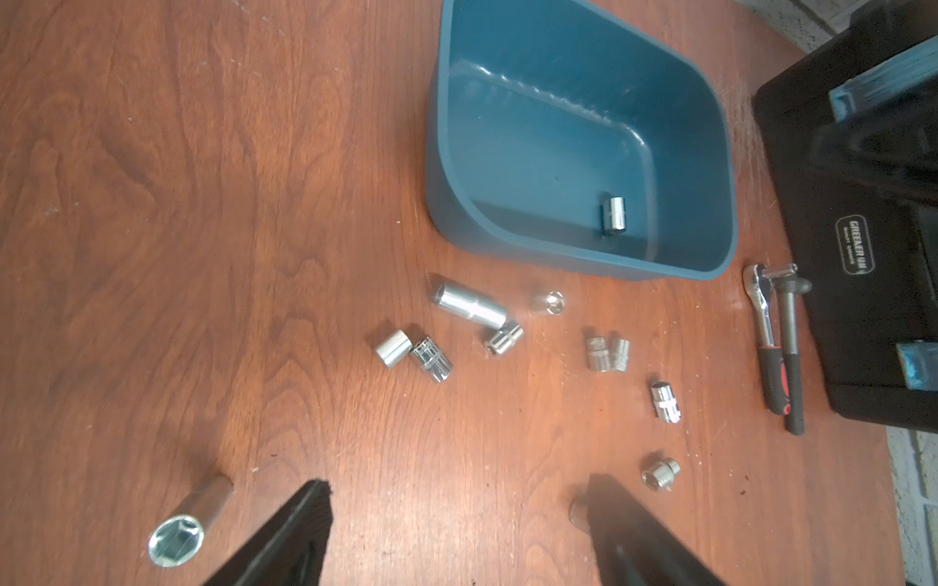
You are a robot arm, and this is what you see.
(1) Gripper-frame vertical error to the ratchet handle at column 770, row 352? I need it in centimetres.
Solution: down by 11.7
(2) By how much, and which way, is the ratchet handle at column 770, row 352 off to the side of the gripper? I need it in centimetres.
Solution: right by 32.4
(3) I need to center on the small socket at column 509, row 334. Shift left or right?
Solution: right
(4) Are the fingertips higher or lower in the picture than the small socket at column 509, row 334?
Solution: lower
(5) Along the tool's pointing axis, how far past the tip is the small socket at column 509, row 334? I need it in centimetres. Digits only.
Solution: 13.0
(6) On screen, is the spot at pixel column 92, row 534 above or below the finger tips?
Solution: below
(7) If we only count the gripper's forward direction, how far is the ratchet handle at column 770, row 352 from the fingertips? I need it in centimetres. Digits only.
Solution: 22.1
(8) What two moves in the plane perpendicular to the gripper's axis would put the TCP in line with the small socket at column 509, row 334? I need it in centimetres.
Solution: right by 3.2; down by 3.7
